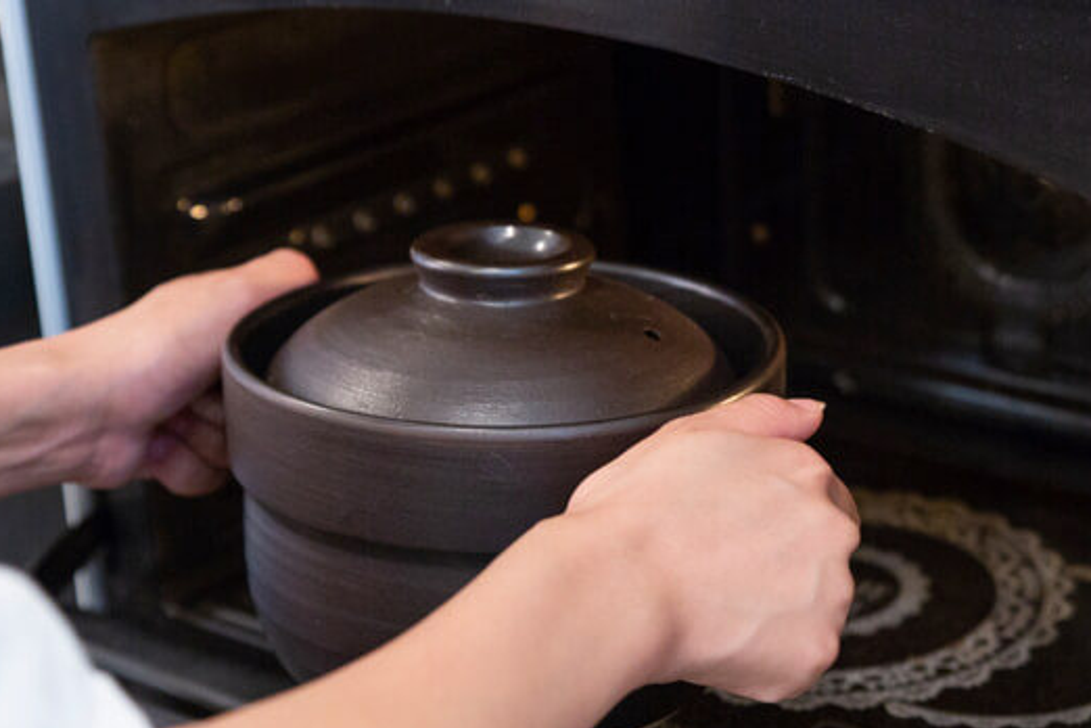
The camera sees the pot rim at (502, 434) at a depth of 89.1 cm.
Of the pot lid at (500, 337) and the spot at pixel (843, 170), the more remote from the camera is the spot at pixel (843, 170).
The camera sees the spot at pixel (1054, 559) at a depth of 121.0 cm.
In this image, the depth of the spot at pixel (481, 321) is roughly 95.0 cm.
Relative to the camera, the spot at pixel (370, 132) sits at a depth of 124.8 cm.
